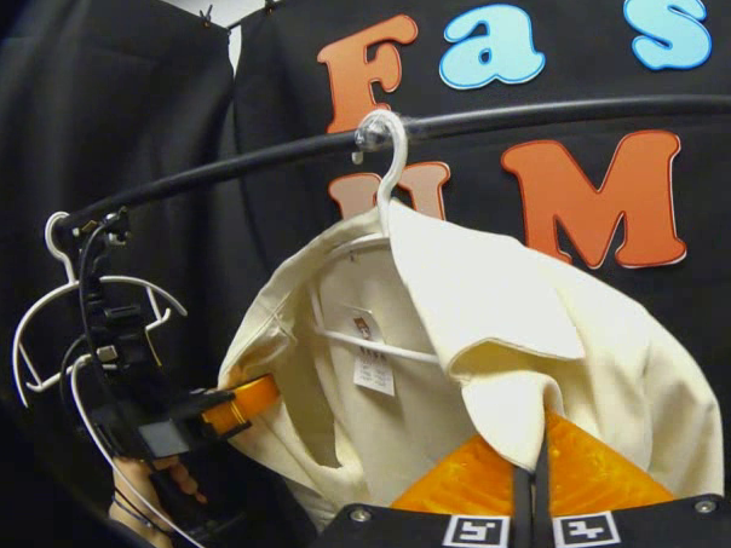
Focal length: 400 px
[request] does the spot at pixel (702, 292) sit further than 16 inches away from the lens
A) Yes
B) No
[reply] A)
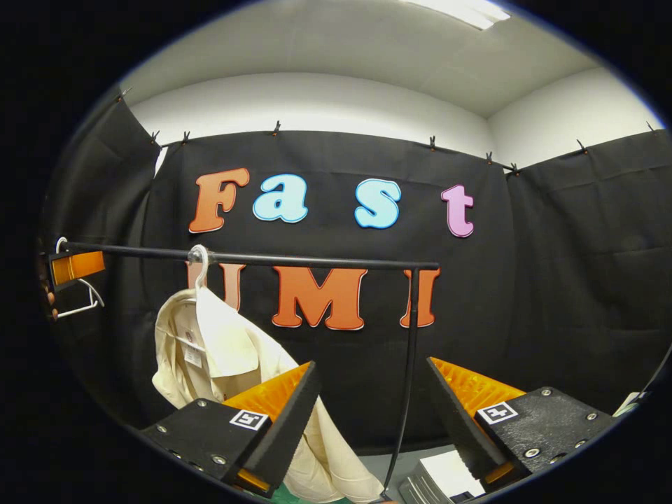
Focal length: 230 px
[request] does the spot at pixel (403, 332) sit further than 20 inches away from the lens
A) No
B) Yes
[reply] B)
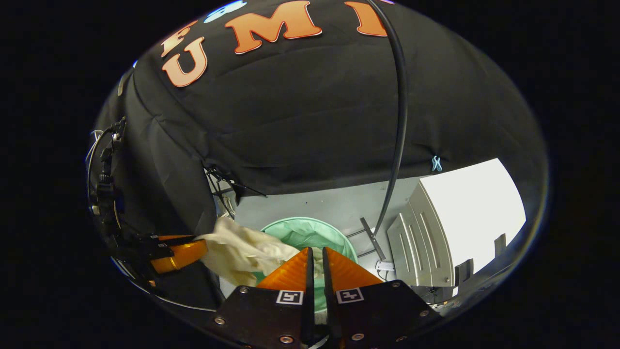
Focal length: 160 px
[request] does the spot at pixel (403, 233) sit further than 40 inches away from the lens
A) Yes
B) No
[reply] B)
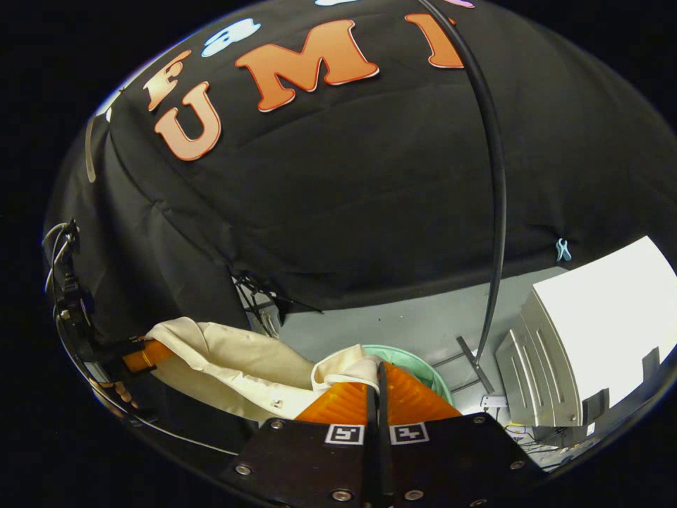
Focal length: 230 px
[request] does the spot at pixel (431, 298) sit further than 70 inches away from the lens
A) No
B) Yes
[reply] A)
